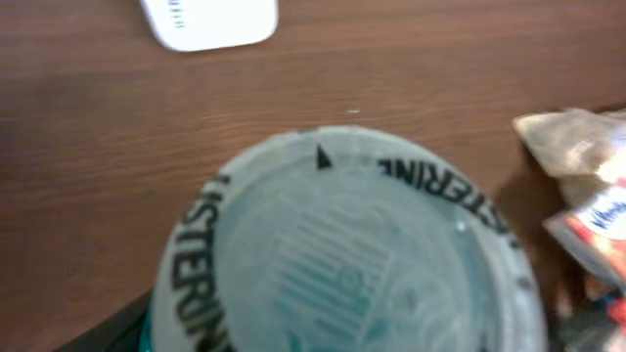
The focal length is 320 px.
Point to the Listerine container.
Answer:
(342, 255)

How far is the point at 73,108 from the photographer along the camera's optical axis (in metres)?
0.23

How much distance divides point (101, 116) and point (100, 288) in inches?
4.71

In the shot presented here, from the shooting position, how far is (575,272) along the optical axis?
21.1 cm

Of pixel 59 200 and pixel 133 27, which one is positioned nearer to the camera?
pixel 59 200

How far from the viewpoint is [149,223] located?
7.86 inches

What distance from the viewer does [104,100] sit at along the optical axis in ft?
0.76

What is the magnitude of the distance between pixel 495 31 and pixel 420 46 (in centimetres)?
8.1

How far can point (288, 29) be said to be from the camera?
0.897 feet

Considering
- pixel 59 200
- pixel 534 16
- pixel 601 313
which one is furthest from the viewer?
pixel 534 16

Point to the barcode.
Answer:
(318, 248)

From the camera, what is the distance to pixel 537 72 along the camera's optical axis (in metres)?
0.28

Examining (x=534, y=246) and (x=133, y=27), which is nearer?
(x=534, y=246)

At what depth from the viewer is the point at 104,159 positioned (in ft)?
0.70

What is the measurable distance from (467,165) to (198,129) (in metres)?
0.20

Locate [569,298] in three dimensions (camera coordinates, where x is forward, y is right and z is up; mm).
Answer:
(204, 168, -80)

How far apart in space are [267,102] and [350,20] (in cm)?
11.7

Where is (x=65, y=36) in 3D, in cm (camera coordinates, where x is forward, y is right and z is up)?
(25.1, -19.6, 11.1)

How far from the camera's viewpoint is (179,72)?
0.25 metres
